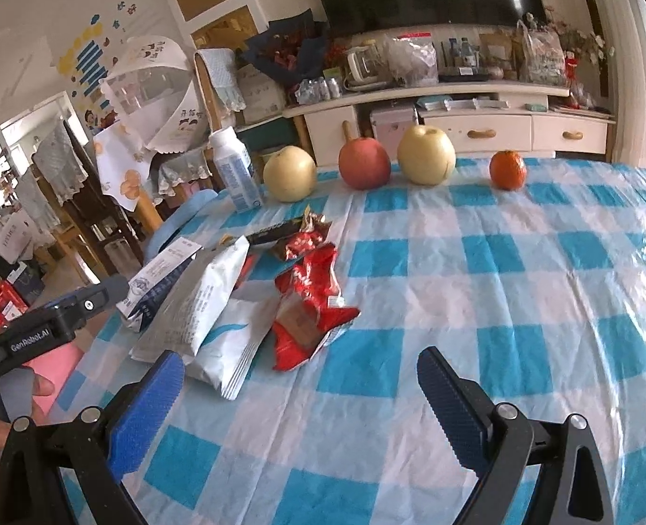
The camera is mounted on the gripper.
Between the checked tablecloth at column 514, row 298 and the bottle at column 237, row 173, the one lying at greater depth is the bottle.
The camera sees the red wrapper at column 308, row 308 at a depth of 20.4 cm.
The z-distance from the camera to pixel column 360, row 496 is 12.4 cm.
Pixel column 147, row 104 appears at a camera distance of 110.8 cm.
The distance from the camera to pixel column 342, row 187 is 42.2 cm.
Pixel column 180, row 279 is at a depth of 27.5 cm.
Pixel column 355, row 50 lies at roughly 107.9 cm from the camera.
